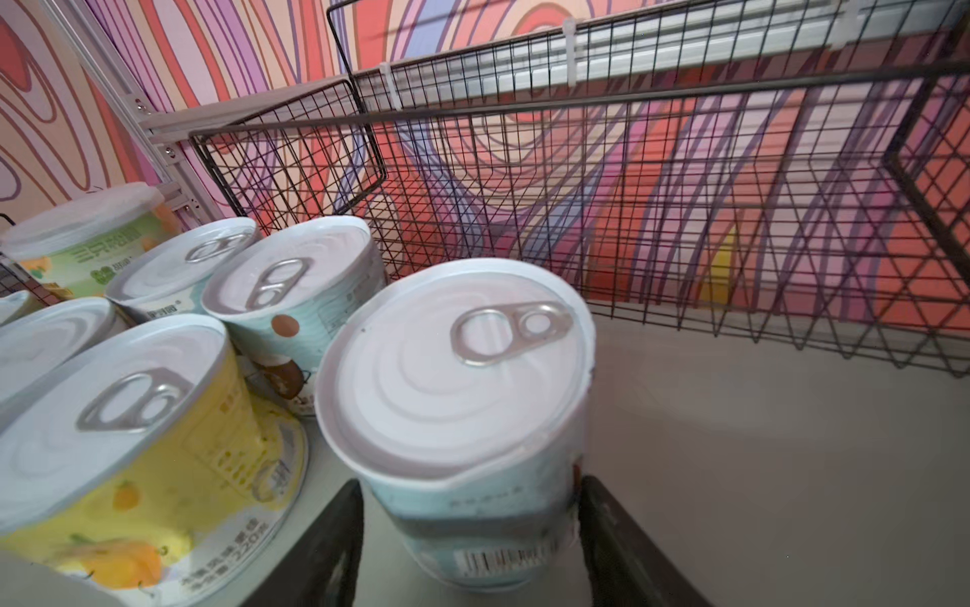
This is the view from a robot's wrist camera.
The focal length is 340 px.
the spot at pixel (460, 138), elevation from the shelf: 3 centimeters
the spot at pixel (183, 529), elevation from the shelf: 3 centimeters
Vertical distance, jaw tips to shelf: 3 centimeters
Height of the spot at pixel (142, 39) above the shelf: 19 centimeters
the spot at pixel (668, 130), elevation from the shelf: 2 centimeters
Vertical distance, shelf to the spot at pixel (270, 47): 14 centimeters
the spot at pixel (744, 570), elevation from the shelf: 0 centimeters
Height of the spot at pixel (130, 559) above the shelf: 3 centimeters
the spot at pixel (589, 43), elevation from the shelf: 9 centimeters
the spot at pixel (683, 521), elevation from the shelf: 0 centimeters
